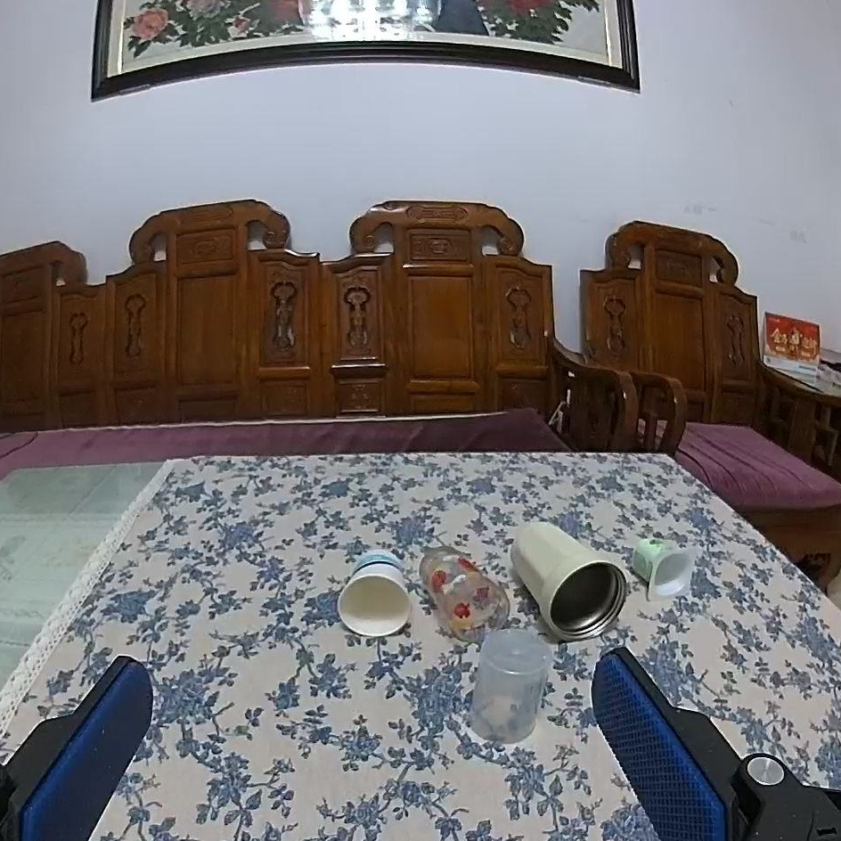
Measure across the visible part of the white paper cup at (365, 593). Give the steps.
Physical size: about 6.7 cm
Opposite edges: (340, 593), (408, 593)
Apparent size = 408 - 340 = 68 px
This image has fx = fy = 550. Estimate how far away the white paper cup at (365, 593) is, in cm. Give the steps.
Distance from the camera = focal length * physical size / apparent size = 550 * 6.7 / 68 = 54.2 cm
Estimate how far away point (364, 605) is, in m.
0.540
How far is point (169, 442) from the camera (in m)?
1.431
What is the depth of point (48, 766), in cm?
7.1
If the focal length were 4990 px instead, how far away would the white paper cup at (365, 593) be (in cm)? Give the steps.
Distance from the camera = focal length * physical size / apparent size = 4990 * 6.7 / 68 = 491.7 cm
